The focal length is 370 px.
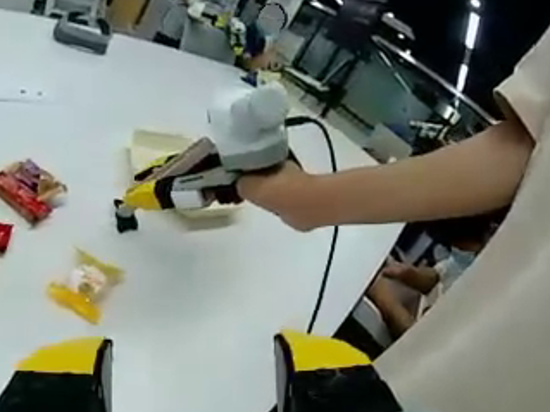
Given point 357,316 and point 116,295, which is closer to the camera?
point 116,295

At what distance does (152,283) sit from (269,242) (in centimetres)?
25.1

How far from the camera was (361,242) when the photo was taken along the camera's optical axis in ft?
2.73

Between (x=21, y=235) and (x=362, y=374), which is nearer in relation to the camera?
(x=362, y=374)

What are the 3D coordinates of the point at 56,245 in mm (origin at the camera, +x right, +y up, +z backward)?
(-217, -45, -319)

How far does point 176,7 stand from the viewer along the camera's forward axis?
1.55 meters

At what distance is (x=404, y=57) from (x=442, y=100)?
92.1 centimetres

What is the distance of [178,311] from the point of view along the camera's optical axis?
36.0 centimetres

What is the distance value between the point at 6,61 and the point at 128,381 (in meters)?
0.65

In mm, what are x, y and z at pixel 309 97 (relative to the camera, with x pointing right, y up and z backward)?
(243, 698, -2320)

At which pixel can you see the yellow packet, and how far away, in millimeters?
(80, 281), 287 millimeters

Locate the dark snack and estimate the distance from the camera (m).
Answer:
(123, 216), 0.401 m

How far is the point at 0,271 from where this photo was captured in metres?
0.25

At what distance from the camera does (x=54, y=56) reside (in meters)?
0.69

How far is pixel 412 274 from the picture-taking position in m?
1.11

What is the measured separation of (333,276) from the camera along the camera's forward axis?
2.040ft

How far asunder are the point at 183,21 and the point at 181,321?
1.59 metres

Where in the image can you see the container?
(156, 150)

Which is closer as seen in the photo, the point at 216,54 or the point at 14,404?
the point at 14,404

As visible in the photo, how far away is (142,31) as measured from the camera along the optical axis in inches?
163.45
